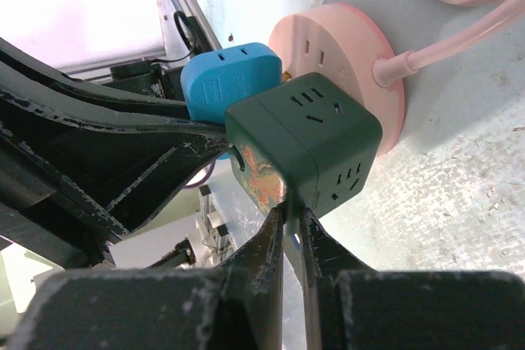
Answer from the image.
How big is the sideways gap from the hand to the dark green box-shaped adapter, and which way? I need to move sideways to line up with the dark green box-shaped adapter, and the move is 0.5cm to the right.
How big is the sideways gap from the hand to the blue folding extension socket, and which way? I need to move sideways to line up with the blue folding extension socket, and the move is 3.2cm to the left.
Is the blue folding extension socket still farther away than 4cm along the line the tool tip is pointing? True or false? true
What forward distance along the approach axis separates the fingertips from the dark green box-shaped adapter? In the pointing direction, the distance still to close between the jaws and the dark green box-shaped adapter is 2.2cm.
